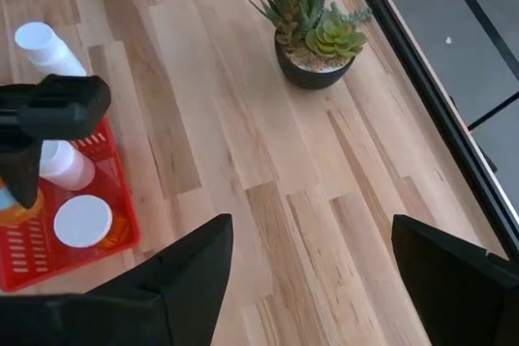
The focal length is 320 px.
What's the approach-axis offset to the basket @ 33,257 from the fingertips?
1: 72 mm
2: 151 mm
2

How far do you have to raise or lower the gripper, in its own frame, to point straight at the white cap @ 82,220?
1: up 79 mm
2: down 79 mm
2

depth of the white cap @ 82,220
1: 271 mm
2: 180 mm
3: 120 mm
1

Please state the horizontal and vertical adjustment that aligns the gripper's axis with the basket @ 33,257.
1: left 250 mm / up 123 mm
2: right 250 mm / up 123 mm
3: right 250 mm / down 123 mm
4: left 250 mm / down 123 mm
4

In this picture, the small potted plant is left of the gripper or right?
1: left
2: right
2

